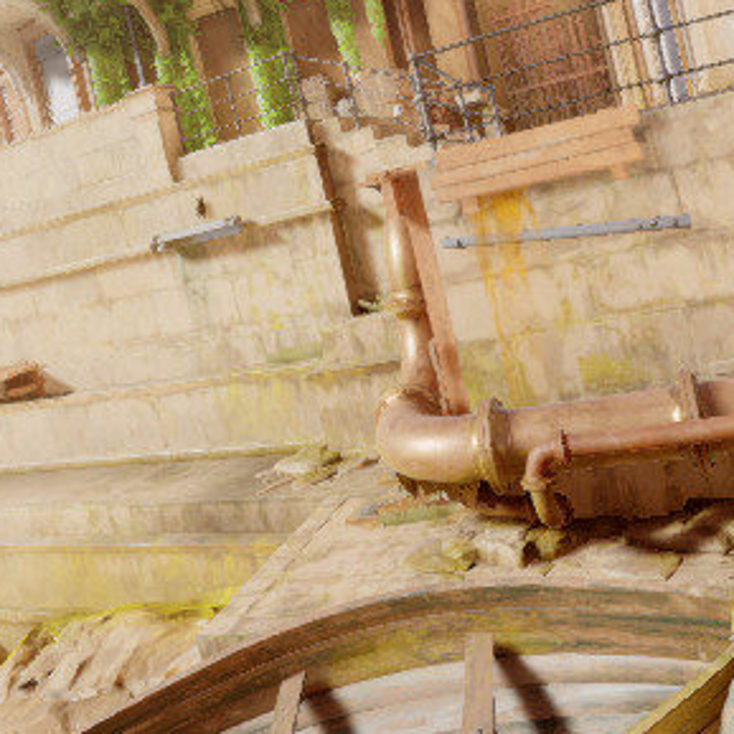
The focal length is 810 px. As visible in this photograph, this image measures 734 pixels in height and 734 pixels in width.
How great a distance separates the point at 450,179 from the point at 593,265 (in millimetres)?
1371

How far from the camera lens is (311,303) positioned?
11539 millimetres

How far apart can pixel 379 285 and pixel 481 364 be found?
4.40 meters

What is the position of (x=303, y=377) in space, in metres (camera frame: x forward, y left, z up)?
(11.64, 0.88, -0.05)

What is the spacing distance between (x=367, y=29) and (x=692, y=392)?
41.2 feet

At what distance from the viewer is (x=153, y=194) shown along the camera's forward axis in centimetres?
1238

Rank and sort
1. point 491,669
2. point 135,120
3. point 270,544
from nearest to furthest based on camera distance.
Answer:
point 491,669 < point 270,544 < point 135,120

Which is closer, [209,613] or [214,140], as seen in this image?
[209,613]

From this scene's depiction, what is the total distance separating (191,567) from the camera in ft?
35.7

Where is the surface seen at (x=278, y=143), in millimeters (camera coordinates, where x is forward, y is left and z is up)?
(11229, 1264, 3225)

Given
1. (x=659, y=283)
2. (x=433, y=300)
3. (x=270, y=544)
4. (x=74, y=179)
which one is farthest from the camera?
(x=74, y=179)

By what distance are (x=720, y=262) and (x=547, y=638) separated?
120 inches

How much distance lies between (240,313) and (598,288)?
6.77m

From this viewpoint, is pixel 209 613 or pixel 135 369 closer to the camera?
pixel 209 613

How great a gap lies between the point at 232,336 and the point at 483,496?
258 inches

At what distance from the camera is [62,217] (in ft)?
44.1

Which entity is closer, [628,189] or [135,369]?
[628,189]

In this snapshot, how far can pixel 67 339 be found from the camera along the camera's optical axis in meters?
14.1

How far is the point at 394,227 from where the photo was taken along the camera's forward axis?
8.60 meters

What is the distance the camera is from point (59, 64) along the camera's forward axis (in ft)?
63.4

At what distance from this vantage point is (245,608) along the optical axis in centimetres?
745

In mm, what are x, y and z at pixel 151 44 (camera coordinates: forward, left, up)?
(17902, 5004, 7505)

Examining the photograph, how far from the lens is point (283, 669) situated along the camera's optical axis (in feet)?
22.4
